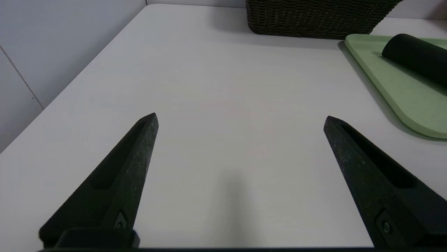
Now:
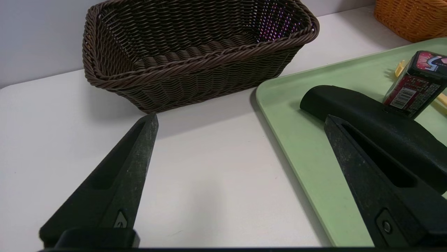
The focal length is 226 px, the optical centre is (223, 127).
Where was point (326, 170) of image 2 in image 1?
[399, 87]
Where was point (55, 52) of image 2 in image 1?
out of view
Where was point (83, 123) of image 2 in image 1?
[207, 28]
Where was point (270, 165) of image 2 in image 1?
[350, 75]
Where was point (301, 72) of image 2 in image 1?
[387, 37]
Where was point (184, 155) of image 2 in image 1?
[281, 56]
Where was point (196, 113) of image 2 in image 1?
[293, 41]
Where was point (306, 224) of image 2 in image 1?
[376, 107]
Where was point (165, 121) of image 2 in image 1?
[268, 40]
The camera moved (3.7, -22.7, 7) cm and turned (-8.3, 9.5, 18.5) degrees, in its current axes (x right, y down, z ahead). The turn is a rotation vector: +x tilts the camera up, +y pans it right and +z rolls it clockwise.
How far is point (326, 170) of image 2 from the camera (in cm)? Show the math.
Same point in image 1: (399, 87)
Lens distortion: small
Corrected for the turn = (399, 87) rotated by (8.3, -9.5, -18.5) degrees = (328, 12)
Disparity in y = 12 - 170 = -158 px
Pixels from centre = 12 - 127 = -115 px
Depth = (focal length * move down - pixels from centre * move ahead) / disparity = (226 * (-22.7) - (-115) * 7) / (-158) = (-5130.2 - (-805)) / (-158) = -4325.2 / (-158) = 27.4 cm
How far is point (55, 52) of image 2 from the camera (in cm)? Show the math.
Same point in image 1: out of view, so can't triangulate
Depth by eye ~ 39.0 cm
